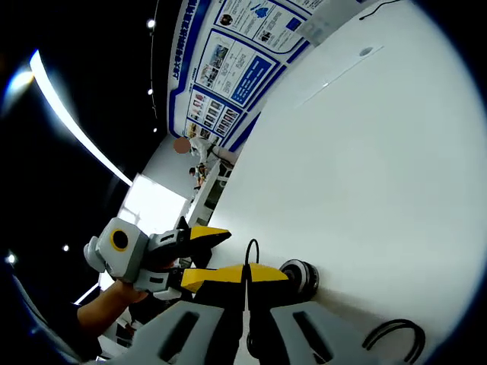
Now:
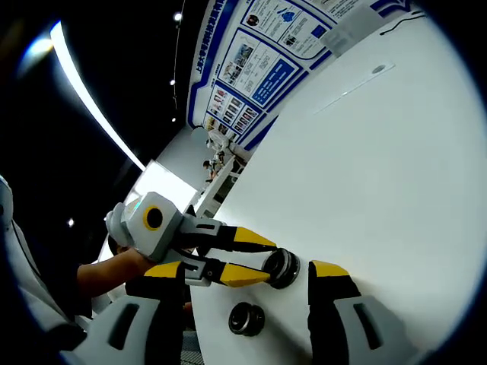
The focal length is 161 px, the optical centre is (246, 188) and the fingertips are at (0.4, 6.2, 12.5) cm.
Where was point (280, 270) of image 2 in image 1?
[300, 281]
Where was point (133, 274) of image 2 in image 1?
[124, 304]
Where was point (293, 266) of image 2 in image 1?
[312, 276]
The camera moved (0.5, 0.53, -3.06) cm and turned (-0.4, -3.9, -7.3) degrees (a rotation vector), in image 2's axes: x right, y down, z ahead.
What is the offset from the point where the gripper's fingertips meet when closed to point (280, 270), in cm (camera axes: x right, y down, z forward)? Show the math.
In image 1: (300, 281)
Lens distortion: too large to triangulate
Estimated depth ≈ 13.8 cm
Right of the camera ≈ 3.2 cm
Down from the camera ≈ 7.9 cm
Offset = (right, down, depth) - fingertips = (3.2, 7.9, 13.8) - (0.4, 6.2, 12.5) = (2.8, 1.7, 1.3) cm
Would closing now pinch that exact spot? maybe
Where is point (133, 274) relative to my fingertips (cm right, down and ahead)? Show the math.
In image 1: (124, 304)
Lens distortion: too large to triangulate
Estimated depth ≈ 17.6 cm
Right of the camera ≈ -17.5 cm
Down from the camera ≈ 13.2 cm
Offset = (right, down, depth) - fingertips = (-17.5, 13.2, 17.6) - (0.4, 6.2, 12.5) = (-17.9, 7.0, 5.1) cm
Would closing now pinch that exact spot? no
